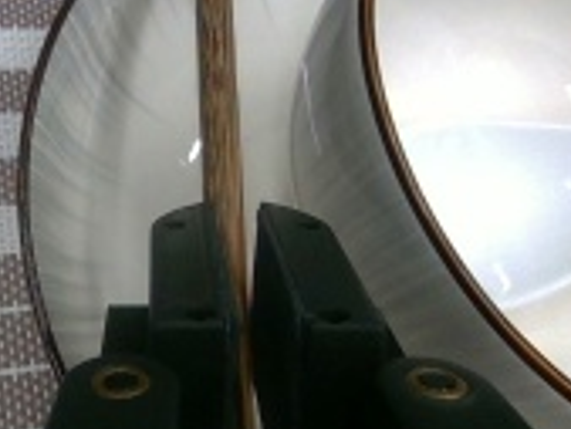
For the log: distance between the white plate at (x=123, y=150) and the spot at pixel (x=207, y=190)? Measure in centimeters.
about 5.0 cm
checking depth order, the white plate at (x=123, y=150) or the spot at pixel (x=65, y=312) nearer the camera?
the spot at pixel (x=65, y=312)
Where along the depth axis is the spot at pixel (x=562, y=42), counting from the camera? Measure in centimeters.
about 16.9 cm
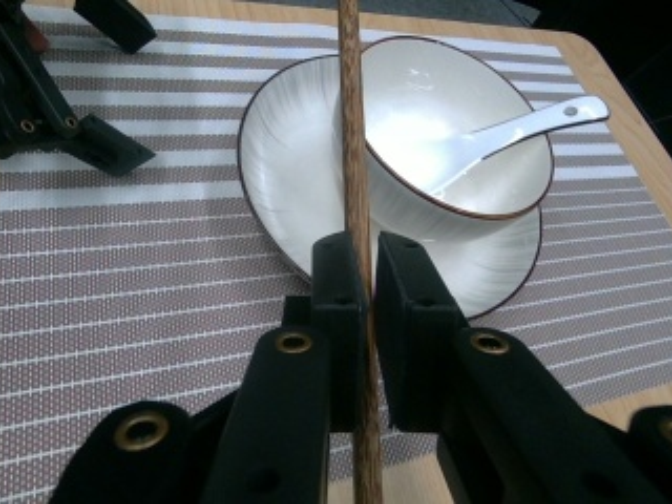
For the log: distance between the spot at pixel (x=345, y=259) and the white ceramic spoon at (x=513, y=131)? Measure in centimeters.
about 18.8 cm
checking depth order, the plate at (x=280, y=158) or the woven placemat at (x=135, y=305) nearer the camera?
the woven placemat
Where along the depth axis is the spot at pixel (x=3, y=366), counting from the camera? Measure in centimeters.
about 18.3 cm
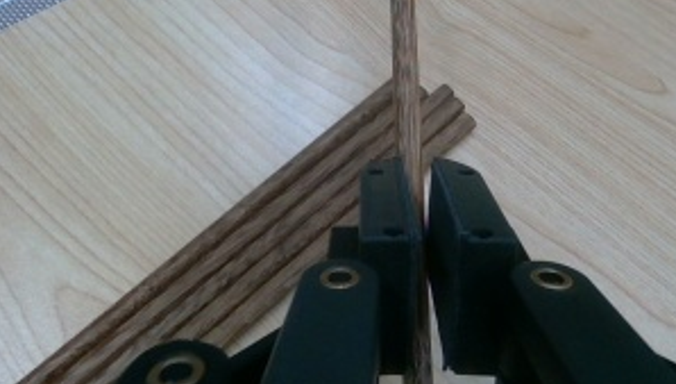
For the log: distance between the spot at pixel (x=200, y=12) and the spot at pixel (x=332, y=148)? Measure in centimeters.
about 8.6 cm
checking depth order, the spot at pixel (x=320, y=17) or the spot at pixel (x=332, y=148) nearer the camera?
the spot at pixel (x=332, y=148)
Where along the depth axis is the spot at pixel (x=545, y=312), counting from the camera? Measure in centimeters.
about 6.4 cm
